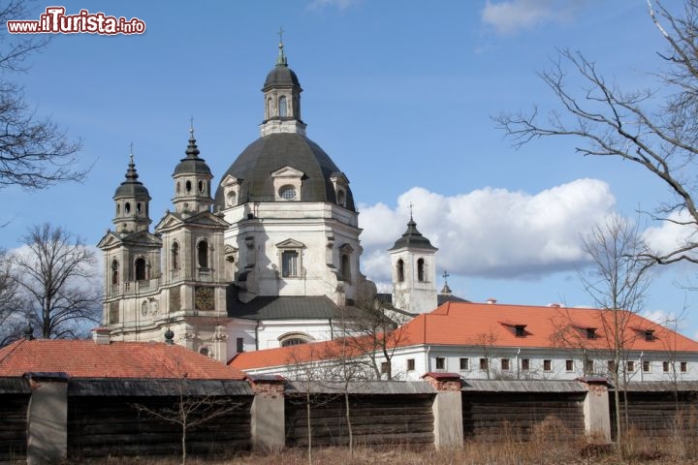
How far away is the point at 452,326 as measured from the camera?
59219 mm

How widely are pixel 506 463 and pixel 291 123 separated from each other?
55.7 metres

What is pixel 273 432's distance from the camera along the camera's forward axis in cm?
2275

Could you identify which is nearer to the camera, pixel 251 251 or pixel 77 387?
pixel 77 387

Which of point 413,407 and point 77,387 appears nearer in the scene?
point 77,387

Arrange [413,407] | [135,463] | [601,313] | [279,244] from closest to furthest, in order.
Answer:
[135,463], [413,407], [601,313], [279,244]

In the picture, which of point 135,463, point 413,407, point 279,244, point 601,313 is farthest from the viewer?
point 279,244

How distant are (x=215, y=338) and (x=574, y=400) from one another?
39.3 metres

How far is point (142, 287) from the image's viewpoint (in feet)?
224

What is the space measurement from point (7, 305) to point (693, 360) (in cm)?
3797

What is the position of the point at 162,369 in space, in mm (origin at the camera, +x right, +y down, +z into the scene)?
(-6409, 4711, 38344)

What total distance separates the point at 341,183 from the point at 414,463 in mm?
51883

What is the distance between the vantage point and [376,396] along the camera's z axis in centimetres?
2412

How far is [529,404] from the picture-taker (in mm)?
26281

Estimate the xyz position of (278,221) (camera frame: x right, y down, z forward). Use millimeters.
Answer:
(-4391, -697, 69750)

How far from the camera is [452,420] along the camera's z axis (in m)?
24.8

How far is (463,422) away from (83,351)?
19.3 meters

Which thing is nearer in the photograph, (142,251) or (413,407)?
(413,407)

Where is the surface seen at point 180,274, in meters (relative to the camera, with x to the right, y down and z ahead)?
(-9.68, 2.43, 64.25)

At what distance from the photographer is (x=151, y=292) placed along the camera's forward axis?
67.1m

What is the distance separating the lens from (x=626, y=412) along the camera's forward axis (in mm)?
26734

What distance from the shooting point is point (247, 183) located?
7106cm

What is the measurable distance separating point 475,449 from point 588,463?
2.33 metres
